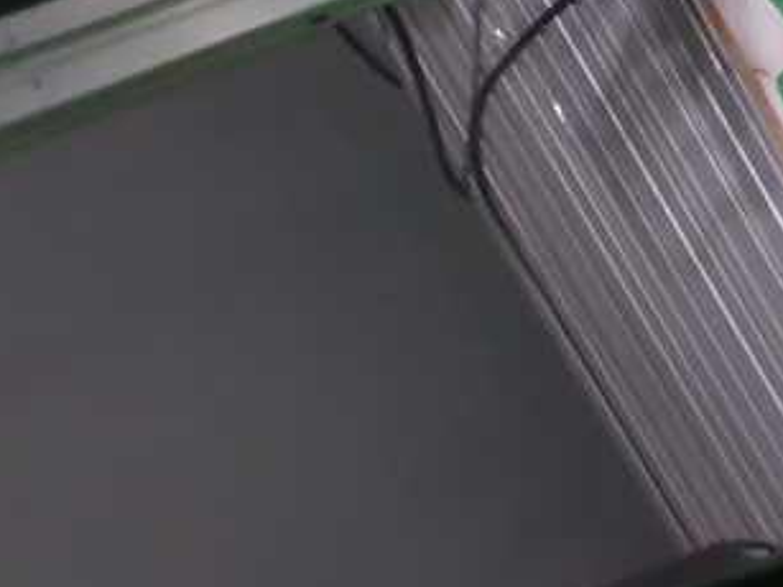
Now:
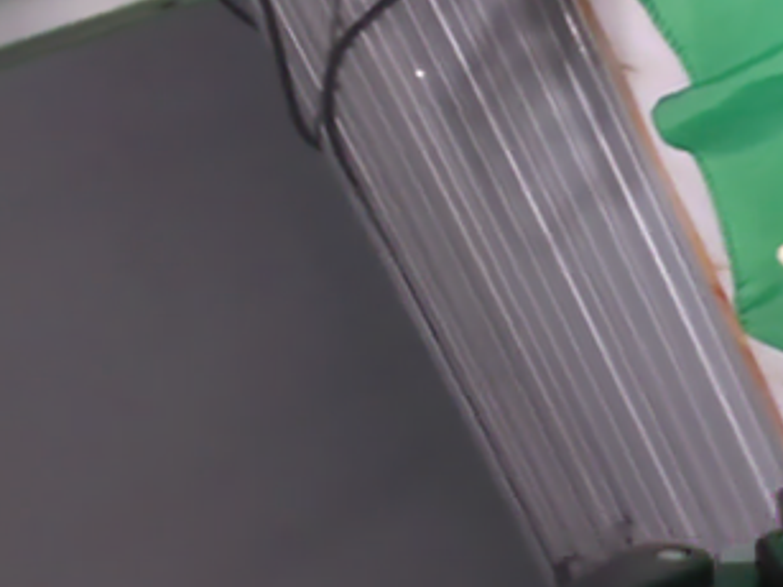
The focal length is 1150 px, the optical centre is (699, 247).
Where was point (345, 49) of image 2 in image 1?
[487, 95]
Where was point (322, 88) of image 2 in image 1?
[468, 137]
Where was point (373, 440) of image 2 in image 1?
[536, 487]
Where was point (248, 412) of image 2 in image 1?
[416, 464]
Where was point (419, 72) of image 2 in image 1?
[557, 108]
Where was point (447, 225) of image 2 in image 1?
[594, 259]
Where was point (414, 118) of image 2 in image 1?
[556, 154]
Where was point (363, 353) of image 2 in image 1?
[521, 399]
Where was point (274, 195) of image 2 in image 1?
[429, 250]
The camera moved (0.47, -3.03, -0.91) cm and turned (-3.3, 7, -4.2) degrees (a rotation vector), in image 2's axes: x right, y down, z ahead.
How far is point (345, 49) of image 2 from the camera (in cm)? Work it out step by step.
Same point in image 1: (487, 95)
Lens distortion: small
With the camera's turn undone = (487, 95) rotated by (3.3, -7, 4.2) degrees = (350, 0)
Shift in y = 0 - 49 = -49 px
Pixels from centre = 0 - 247 = -247 px
Depth = (focal length × move down - pixels from centre × move ahead) / shift = (1150 × (-3.03) - (-247) × (-0.91)) / (-49) = (-3484.5 - 224.77) / (-49) = -3709.27 / (-49) = 75.7 cm
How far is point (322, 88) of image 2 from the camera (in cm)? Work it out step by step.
Same point in image 1: (468, 137)
Lens distortion: small
With the camera's turn undone = (468, 137) rotated by (3.3, -7, 4.2) degrees = (327, 42)
Shift in y = 42 - 88 = -46 px
Pixels from centre = 42 - 247 = -205 px
Depth = (focal length × move down - pixels from centre × move ahead) / shift = (1150 × (-3.03) - (-205) × (-0.91)) / (-46) = (-3484.5 - 186.55) / (-46) = -3671.05 / (-46) = 79.8 cm
